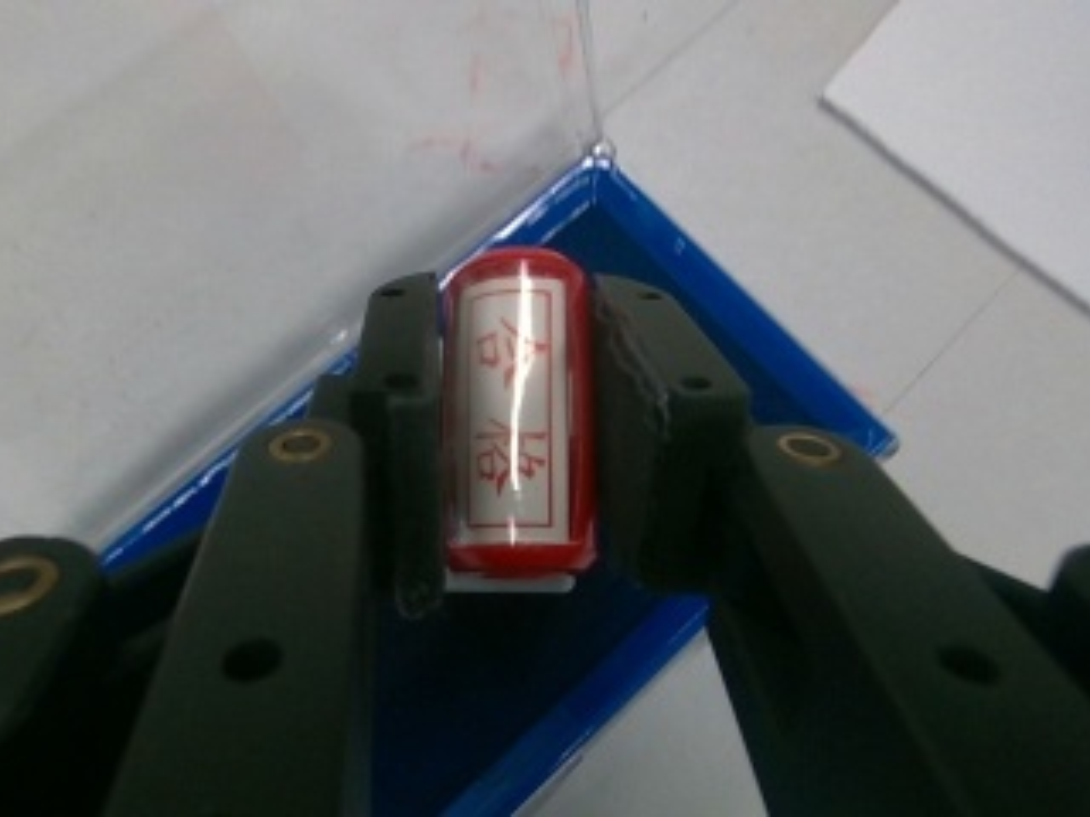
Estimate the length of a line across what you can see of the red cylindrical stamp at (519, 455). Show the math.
Physical size ≈ 4.7 cm
Edge pixels: (519, 250), (519, 577)
Apparent size = 577 − 250 = 327 px
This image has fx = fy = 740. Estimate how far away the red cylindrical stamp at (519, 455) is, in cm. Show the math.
Distance = focal length × physical size ÷ apparent size = 740 × 4.7 ÷ 327 = 10.6 cm
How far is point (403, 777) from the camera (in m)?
0.13
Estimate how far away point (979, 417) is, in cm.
15.7
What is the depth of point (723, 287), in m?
0.15
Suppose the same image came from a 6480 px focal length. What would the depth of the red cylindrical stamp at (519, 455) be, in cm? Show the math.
Distance = focal length × physical size ÷ apparent size = 6480 × 4.7 ÷ 327 = 93.1 cm
